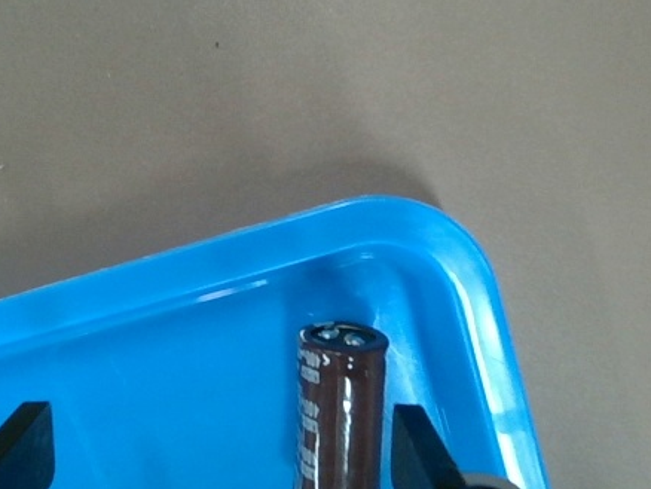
From the hand's current position, the blue tray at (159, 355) is to the left.
To bring the tool in line with the dark brown capacitor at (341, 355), nudge it right.
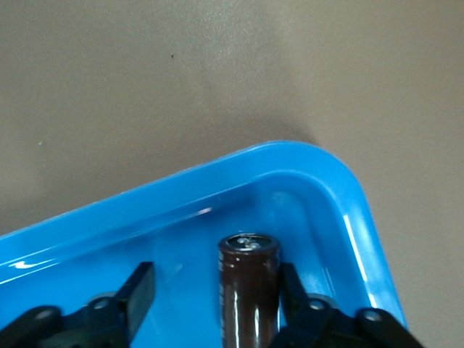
From the hand's current position, the dark brown capacitor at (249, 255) is to the right.
To bring the tool in line with the blue tray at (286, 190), nudge it right.
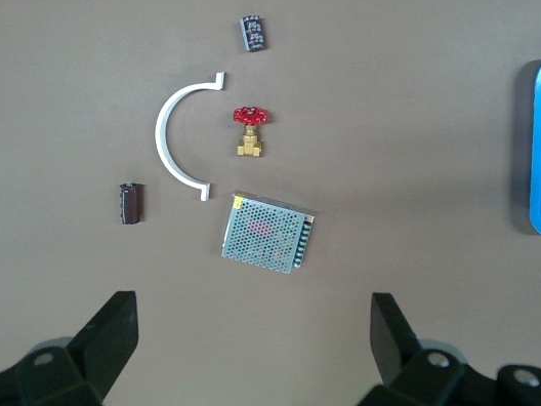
From the hand's current position, the red-handled brass valve is to the left.
